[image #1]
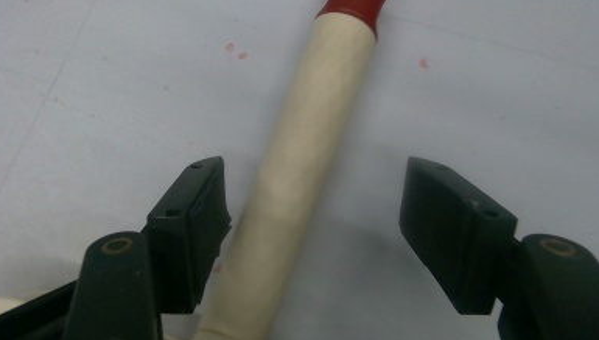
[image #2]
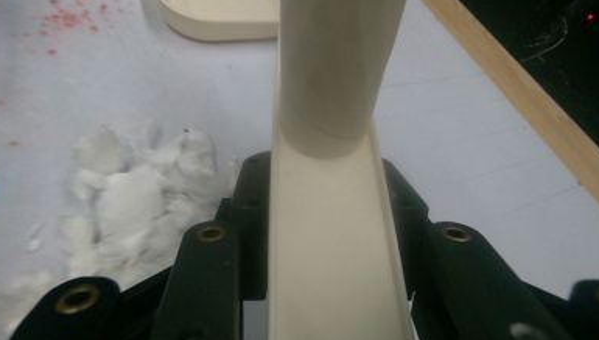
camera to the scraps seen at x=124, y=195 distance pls 16.4 centimeters
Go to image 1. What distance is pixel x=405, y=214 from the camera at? 9.6 centimeters
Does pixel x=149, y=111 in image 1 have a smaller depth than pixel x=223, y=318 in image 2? No
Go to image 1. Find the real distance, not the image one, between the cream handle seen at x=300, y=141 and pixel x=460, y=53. 7.9 centimeters
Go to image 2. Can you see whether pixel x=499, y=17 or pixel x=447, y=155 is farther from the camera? Pixel x=499, y=17
